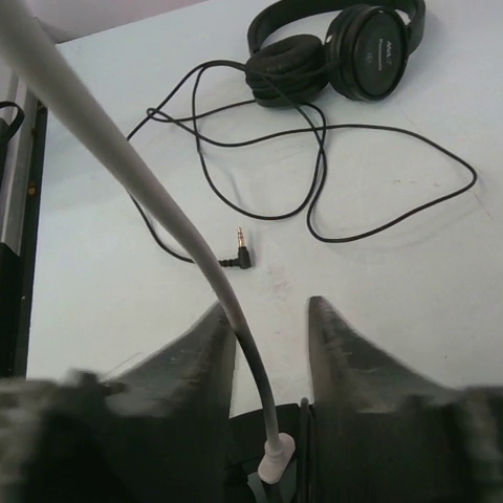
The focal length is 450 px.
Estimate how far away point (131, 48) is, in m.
0.48
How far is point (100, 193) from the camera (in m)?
0.36
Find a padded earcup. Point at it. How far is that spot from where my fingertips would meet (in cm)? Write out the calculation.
Where the fingertips would meet: at (269, 306), depth ~ 14.9 cm
Padded earcup: at (285, 63), depth ~ 34.2 cm
Ahead = object depth - fingertip depth = 34.2 - 14.9 = 19.3 cm
Right of the fingertips ~ 1.1 cm
Down from the fingertips ~ -16.1 cm
Distance = sqrt(ahead**2 + right**2 + down**2) = sqrt(19.3**2 + 1.1**2 + (-16.1)**2) = 25.2 cm
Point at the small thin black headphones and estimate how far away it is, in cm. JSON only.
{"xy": [358, 58], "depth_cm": 32.9}
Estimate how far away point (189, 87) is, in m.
0.42
